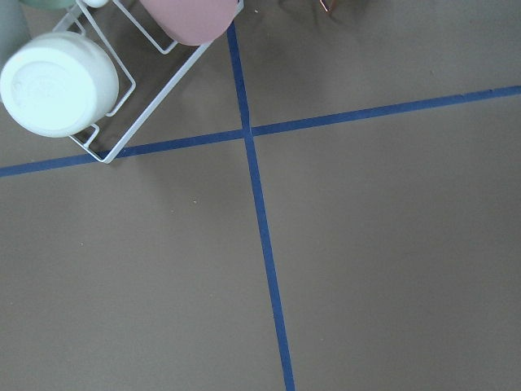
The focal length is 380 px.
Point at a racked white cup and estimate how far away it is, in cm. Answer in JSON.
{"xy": [59, 83], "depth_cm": 23.7}
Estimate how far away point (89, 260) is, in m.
0.389
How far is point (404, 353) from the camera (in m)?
0.387
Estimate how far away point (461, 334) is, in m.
0.388
